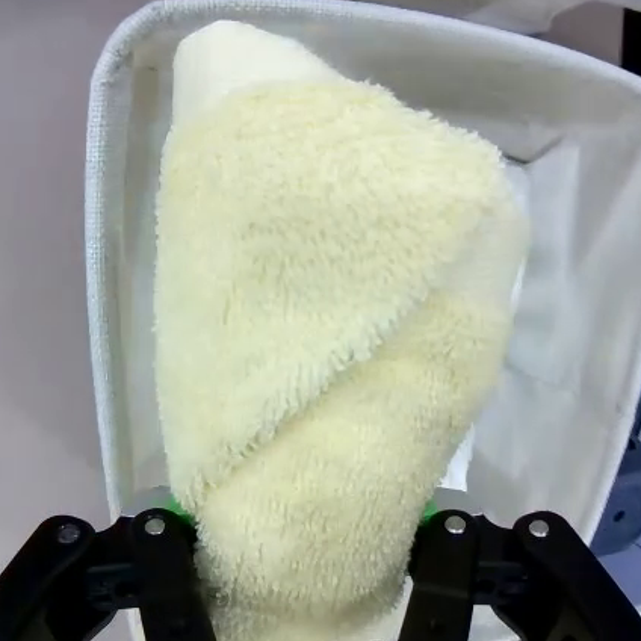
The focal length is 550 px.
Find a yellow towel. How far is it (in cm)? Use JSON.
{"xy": [334, 360], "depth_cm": 9.6}
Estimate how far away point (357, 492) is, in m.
0.098
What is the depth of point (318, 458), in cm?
9.7
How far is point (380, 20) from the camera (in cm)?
15.2
